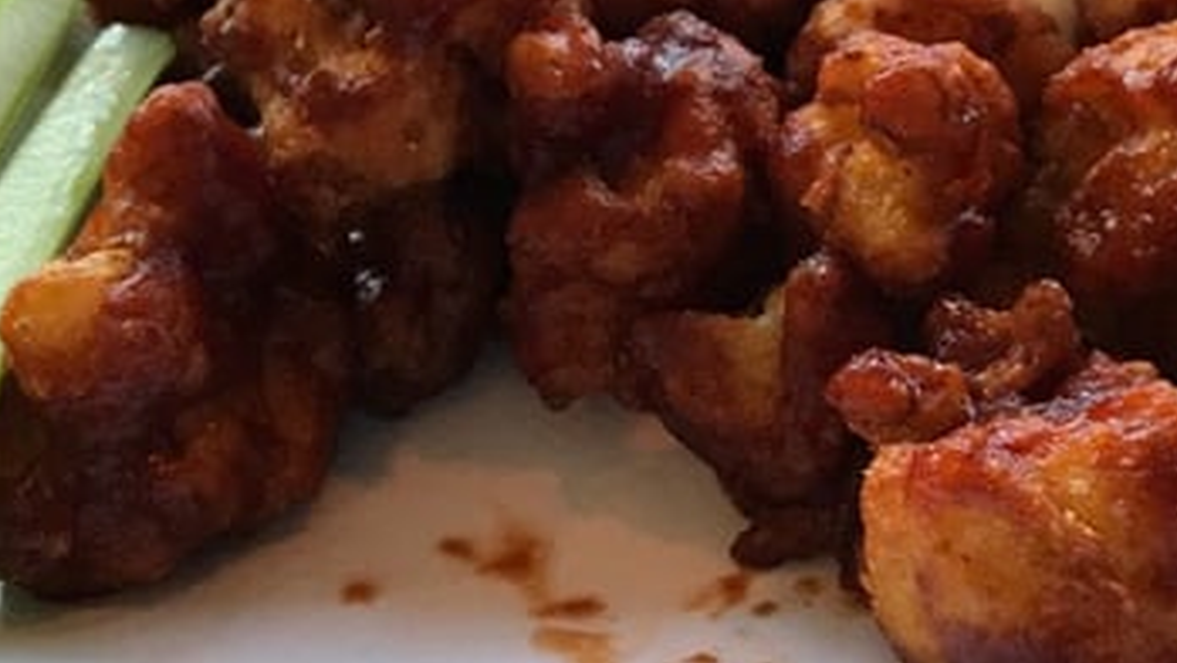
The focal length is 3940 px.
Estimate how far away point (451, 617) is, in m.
0.484
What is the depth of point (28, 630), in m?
0.481
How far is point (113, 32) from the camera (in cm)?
54.5
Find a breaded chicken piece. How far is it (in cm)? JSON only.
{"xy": [160, 370], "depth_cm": 48.3}
